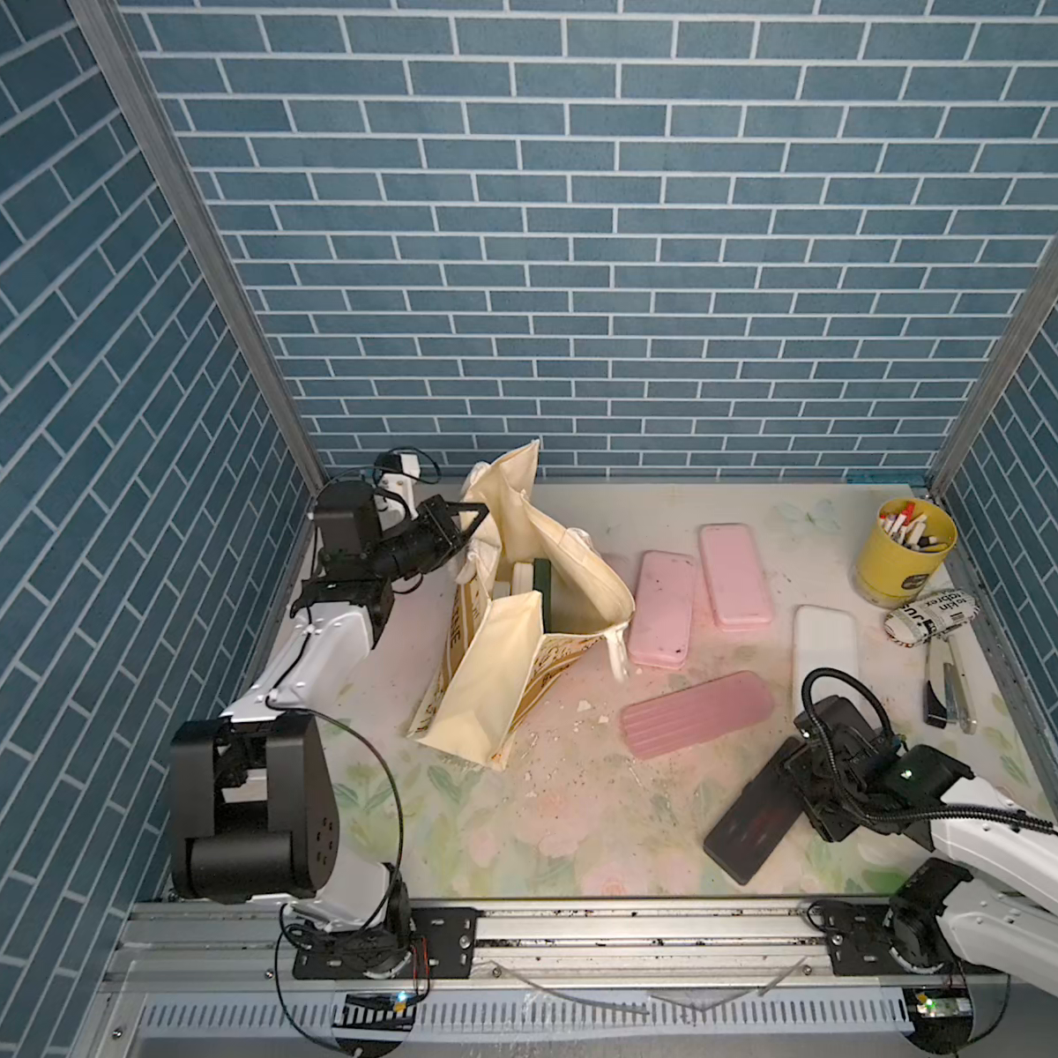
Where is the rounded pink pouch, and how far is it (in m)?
(698, 711), 0.950 m
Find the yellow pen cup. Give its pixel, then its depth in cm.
(908, 540), 101.5 cm
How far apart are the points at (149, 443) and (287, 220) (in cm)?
35.4
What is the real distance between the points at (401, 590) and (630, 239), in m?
0.578
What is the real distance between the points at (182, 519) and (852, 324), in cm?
101.0
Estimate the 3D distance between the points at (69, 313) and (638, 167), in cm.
67.6
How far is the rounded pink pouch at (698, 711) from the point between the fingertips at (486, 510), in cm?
42.4
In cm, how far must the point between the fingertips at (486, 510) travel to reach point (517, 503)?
4.3
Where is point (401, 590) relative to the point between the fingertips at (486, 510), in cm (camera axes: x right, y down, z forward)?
-8.5, 9.8, -8.1
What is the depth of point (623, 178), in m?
0.850
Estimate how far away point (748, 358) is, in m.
1.066
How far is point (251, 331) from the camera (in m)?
0.995
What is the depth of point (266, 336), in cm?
102.6
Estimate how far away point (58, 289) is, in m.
0.669
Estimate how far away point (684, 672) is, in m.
0.984
